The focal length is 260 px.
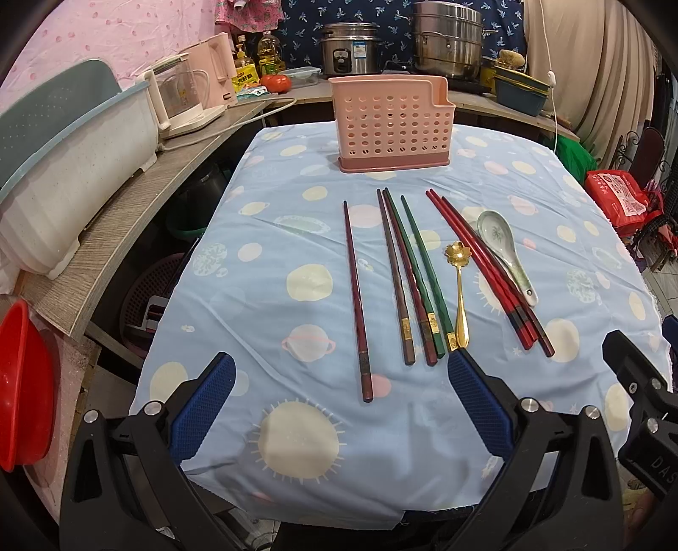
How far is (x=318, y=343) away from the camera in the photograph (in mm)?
212

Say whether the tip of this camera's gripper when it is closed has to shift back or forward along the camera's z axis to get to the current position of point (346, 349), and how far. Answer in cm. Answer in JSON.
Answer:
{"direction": "forward", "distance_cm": 7.7}

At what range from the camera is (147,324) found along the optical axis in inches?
18.12

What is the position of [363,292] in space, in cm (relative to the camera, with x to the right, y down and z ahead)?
(2.3, 1.6, 24.1)

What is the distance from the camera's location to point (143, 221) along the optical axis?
0.900 ft

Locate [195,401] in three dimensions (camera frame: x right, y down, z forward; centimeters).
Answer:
(-4.9, 4.4, 7.2)

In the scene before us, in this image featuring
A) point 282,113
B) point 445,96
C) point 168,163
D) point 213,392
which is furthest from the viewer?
point 282,113

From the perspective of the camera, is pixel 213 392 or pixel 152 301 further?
pixel 152 301

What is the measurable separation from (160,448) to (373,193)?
347mm

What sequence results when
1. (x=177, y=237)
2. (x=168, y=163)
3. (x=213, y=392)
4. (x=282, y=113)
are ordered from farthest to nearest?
1. (x=282, y=113)
2. (x=177, y=237)
3. (x=168, y=163)
4. (x=213, y=392)

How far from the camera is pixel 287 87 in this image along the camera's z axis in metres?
0.72

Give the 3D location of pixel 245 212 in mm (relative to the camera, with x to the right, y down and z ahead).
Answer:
(-132, -88, 343)

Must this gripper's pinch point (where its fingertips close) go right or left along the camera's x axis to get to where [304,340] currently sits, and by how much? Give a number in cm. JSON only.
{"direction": "left", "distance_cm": 3.0}

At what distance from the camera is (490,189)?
1.086ft

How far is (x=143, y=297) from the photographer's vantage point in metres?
0.53

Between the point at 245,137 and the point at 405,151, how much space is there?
51.7cm

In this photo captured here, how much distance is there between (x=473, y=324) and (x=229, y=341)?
0.22 metres

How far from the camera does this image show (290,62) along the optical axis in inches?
39.60

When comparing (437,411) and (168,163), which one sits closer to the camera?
(437,411)

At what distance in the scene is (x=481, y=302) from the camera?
0.721 feet

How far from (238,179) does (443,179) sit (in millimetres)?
346

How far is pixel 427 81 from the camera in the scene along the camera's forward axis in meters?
0.27

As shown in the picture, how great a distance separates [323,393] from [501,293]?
18.7 centimetres

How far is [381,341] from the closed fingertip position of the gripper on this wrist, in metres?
0.09

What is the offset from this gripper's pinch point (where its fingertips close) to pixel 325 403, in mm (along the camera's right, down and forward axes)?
(-10, 62, 49)

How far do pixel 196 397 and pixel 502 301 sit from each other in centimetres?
25.2

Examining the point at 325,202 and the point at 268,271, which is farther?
the point at 325,202
